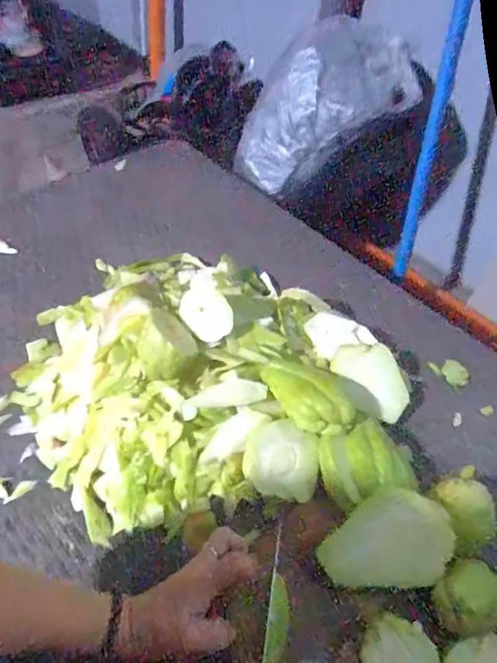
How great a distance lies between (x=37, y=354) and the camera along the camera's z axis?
2.174ft

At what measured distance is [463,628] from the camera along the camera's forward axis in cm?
40.7

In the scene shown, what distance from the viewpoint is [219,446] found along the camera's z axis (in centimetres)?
53.9

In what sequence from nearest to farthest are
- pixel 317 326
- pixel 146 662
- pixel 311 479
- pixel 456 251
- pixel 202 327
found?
pixel 146 662 → pixel 311 479 → pixel 202 327 → pixel 317 326 → pixel 456 251

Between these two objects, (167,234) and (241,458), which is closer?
(241,458)

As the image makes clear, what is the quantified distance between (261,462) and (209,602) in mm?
173

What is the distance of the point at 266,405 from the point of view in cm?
58.0

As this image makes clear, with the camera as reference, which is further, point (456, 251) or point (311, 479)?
point (456, 251)

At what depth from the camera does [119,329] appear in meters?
0.59

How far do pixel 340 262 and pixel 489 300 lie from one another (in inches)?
18.31

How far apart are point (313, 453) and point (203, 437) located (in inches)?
5.25

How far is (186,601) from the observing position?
392mm

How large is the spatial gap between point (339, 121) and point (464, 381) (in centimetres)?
57.1

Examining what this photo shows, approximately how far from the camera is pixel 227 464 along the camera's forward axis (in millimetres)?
546

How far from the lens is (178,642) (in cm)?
37.2

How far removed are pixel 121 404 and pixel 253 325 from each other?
0.20m

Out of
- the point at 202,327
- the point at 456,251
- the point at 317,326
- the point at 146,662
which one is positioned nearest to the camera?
the point at 146,662

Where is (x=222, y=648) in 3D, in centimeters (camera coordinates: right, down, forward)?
(-2.2, 26.0, 37.2)

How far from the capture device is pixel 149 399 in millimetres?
550

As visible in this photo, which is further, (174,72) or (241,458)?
(174,72)

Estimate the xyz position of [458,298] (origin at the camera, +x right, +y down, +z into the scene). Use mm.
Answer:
(603, -95, 1300)

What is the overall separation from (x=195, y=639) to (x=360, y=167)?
0.95 meters

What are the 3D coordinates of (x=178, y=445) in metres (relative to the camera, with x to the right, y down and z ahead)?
(-0.082, 0.135, 0.536)
